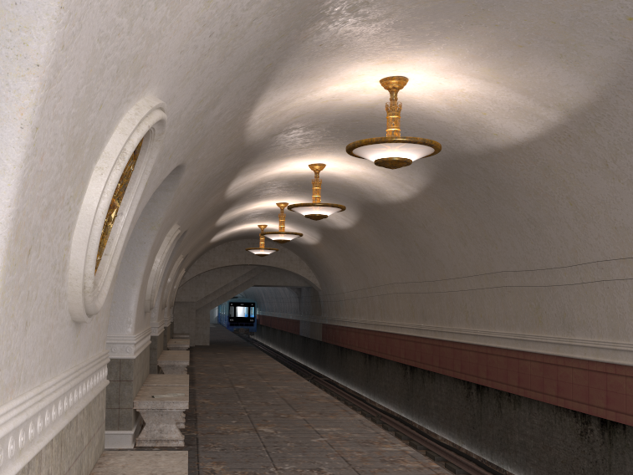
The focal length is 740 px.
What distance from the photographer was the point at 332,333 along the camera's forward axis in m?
26.0

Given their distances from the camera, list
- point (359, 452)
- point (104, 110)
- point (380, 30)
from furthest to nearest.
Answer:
point (359, 452) > point (380, 30) > point (104, 110)

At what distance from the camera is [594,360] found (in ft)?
30.5

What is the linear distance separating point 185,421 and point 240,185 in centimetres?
452

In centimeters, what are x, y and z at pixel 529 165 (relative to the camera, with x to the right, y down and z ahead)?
(256, -86, 914)

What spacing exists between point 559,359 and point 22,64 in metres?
9.38

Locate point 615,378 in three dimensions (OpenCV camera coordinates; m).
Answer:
(3.50, 1.66, 8.88)

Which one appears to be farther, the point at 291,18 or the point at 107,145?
the point at 291,18

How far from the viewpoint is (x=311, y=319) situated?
1196 inches

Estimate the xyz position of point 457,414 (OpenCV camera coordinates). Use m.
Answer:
(2.67, 3.35, 14.09)

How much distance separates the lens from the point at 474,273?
1279 cm

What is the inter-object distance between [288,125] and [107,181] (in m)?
6.07

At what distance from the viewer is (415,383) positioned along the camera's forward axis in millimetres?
16755

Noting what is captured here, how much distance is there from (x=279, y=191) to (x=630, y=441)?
29.2 feet

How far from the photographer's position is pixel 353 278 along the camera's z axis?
2160 cm

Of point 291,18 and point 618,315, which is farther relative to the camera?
point 618,315

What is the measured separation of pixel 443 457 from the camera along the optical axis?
41.1 ft

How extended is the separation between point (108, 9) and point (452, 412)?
515 inches

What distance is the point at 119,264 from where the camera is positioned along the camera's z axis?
5366 millimetres

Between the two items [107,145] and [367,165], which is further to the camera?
[367,165]

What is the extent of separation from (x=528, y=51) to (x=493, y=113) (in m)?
1.64

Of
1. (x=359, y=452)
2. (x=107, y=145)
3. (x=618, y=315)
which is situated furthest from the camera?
(x=618, y=315)

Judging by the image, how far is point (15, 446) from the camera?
252cm
